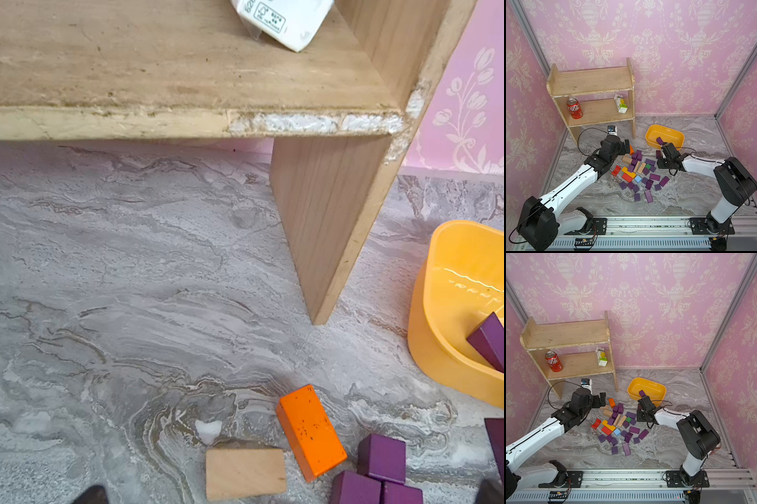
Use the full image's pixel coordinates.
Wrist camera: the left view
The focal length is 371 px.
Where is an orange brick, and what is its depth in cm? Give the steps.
Pixel: (310, 430)
Edge pixels: (289, 443), (331, 422)
Span in pixels = sqrt((331 - 289)**2 + (443 - 422)**2) = 47 px
Actual span ~ 3.5 cm
Distance = focal length * actual span / span in pixels = 371 * 3.5 / 47 = 27.6 cm
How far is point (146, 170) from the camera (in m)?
0.44
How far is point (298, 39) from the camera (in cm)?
19.5
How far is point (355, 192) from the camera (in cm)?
25.1
